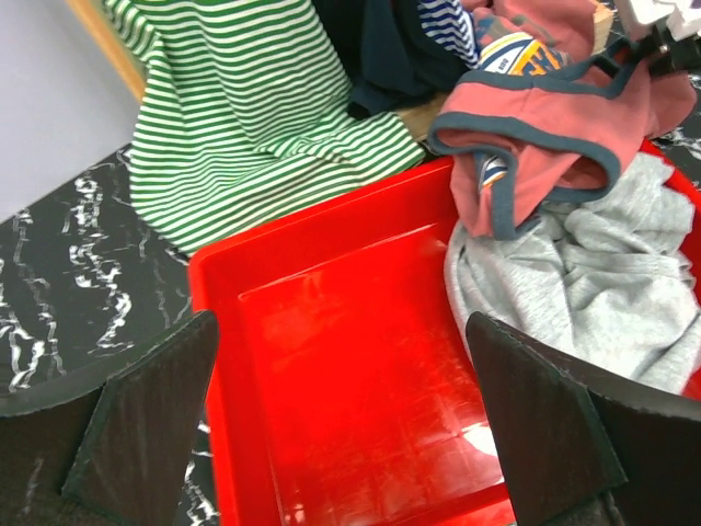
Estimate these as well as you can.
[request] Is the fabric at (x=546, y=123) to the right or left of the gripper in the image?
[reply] right
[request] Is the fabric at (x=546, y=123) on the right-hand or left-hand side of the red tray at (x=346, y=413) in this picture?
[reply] right
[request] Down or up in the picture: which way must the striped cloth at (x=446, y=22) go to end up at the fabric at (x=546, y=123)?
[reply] down
